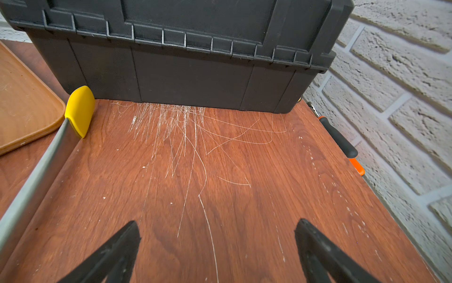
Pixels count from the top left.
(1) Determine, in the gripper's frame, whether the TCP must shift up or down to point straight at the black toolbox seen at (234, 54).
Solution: It's up.
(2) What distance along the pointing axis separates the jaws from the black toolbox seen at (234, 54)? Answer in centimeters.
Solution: Around 16.8 centimeters forward.
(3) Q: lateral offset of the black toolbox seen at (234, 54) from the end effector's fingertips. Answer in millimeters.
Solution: 19 millimeters to the right or so.
